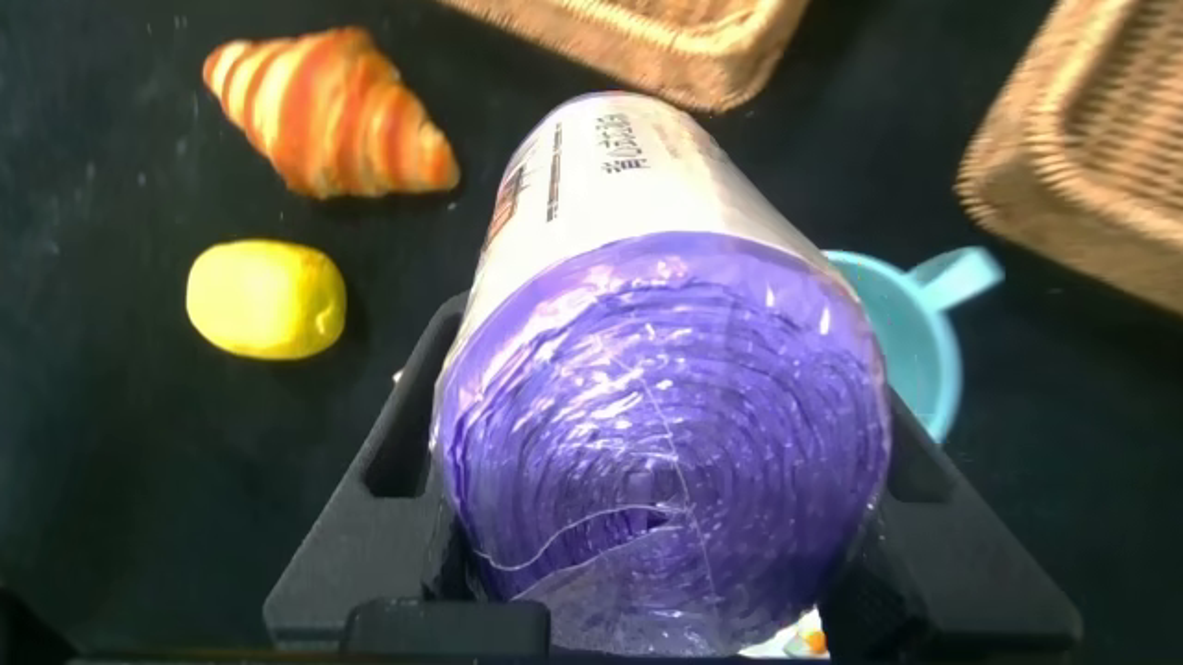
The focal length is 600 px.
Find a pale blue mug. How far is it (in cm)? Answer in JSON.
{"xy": [910, 298], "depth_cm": 17.9}
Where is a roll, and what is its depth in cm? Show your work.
Pixel: (662, 433)
Opposite edges: (463, 327), (885, 462)
Size in pixels = sqrt((885 - 463)^2 + (462 - 327)^2) = 443 px
Actual size ≈ 6.1 cm
Depth = focal length * actual size / size in pixels = 600 * 6.1 / 443 = 8.3 cm
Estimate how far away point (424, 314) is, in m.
0.32
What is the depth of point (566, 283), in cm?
7.5
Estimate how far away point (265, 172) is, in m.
0.34
